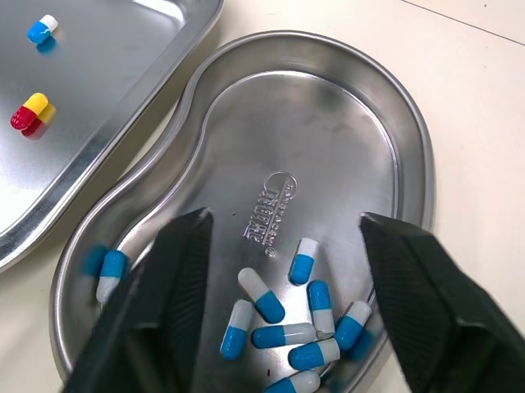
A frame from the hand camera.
the blue-white capsule seen at 234,340 length estimate ... 2.1 centimetres.
sensor-to-tray seen at 290,118 distance ... 16.4 centimetres.
the red-yellow capsule seen at 31,108 vs the blue-white capsule seen at 234,340 nearer ... The blue-white capsule.
the blue-white capsule seen at 234,340 distance from the red-yellow capsule seen at 31,108 ... 14.5 centimetres.
